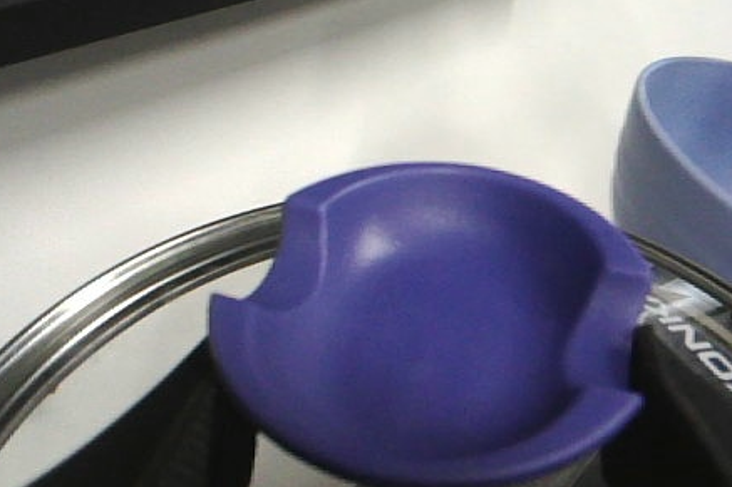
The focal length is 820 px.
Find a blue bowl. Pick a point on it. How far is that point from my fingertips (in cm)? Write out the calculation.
Where the fingertips would meet: pixel (435, 383), depth: about 11.6 cm
Blue bowl: pixel (431, 340), depth: about 11.3 cm
Forward = object depth - fingertip depth = 11.3 - 11.6 = -0.3 cm
Right of the fingertips: about -0.1 cm
Down from the fingertips: about -0.7 cm
Distance = sqrt(forward^2 + right^2 + down^2) = sqrt((-0.3)^2 + (-0.1)^2 + (-0.7)^2) = 0.8 cm
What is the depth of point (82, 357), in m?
0.155
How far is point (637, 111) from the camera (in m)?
0.286
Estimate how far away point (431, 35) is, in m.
0.452
